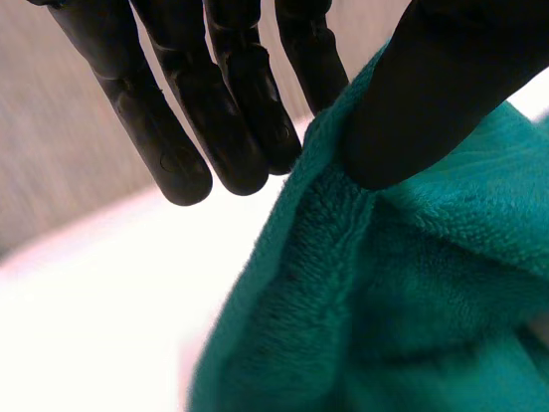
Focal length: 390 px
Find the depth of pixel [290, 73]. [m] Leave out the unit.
0.689
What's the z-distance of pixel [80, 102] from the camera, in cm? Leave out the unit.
60.6
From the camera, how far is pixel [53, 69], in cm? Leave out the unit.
58.2
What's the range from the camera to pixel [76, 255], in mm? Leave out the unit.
520
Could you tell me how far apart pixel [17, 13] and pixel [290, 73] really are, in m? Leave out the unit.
0.414
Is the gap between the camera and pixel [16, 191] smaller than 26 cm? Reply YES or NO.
NO
